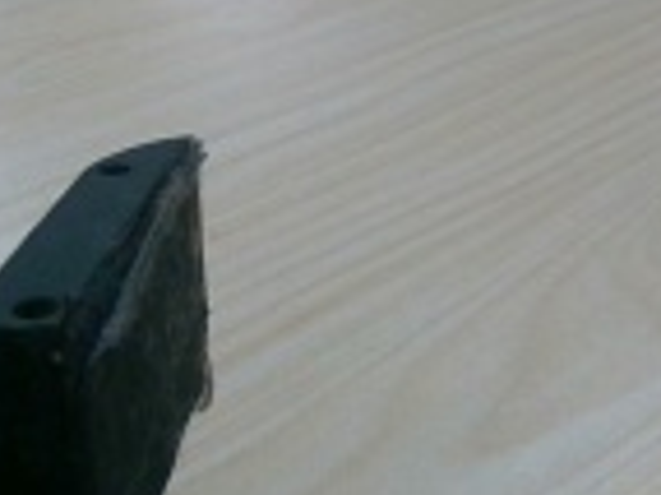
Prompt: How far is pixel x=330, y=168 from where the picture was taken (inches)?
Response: 10.8 inches

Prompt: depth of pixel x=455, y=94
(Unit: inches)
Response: 11.9 inches

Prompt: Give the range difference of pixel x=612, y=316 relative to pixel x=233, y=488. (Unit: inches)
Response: 1.3 inches

